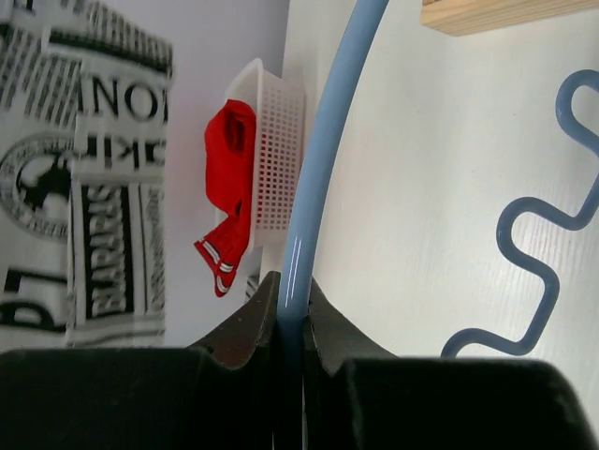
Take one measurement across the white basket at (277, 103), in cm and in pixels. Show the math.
Physical size ~ 30.9 cm
Edge pixels: (260, 60), (284, 239)
Apparent size = sqrt((284 - 260)**2 + (239 - 60)**2) = 181 px
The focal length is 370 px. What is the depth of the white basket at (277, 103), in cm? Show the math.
Distance from the camera = focal length * physical size / apparent size = 370 * 30.9 / 181 = 63.2 cm
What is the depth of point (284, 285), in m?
0.096
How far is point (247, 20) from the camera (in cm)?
82.3
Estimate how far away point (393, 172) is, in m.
0.455
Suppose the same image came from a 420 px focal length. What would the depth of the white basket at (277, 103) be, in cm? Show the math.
Distance from the camera = focal length * physical size / apparent size = 420 * 30.9 / 181 = 71.7 cm
